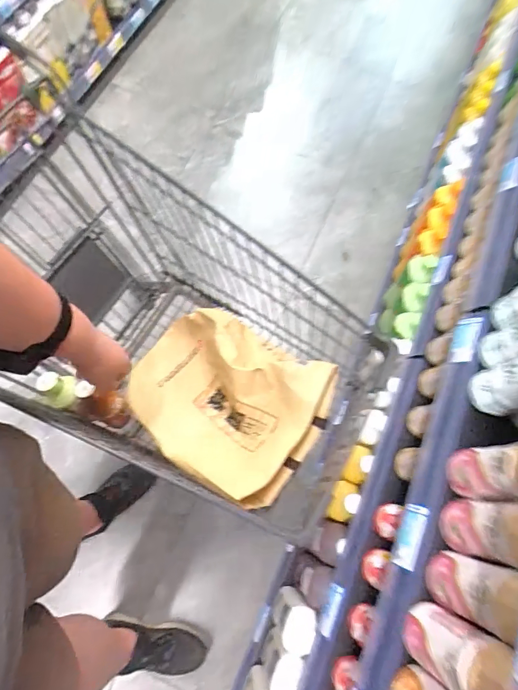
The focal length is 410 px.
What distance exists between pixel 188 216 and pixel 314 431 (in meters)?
0.47

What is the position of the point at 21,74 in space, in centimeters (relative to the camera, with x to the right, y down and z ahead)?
(-74.5, -84.9, 128.5)

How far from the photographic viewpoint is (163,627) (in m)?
1.07

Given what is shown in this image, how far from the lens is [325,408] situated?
2.669ft

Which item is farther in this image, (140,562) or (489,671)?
(140,562)

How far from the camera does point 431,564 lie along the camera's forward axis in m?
0.51

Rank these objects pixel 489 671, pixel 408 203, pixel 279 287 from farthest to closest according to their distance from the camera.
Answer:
pixel 408 203
pixel 279 287
pixel 489 671

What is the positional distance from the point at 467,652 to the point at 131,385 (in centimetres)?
73.6

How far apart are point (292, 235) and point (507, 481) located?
122.8cm

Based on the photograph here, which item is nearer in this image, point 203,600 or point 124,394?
point 124,394

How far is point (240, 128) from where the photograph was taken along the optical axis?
1600mm

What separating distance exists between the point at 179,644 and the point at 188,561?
190mm

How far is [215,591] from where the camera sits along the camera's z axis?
3.720 feet

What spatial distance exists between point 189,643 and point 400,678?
747mm

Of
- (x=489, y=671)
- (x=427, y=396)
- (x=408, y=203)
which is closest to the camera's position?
(x=489, y=671)

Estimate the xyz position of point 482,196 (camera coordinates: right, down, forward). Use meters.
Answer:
(0.512, -0.340, 0.939)

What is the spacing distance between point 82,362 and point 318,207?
123.4 centimetres

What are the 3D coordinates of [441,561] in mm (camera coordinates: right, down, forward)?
(224, 267, 505)

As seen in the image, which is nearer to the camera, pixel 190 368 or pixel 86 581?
pixel 190 368

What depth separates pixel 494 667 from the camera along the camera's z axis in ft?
1.18

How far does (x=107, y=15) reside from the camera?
1.61 meters

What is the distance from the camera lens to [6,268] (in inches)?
15.10

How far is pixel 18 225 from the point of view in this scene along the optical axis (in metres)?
0.68
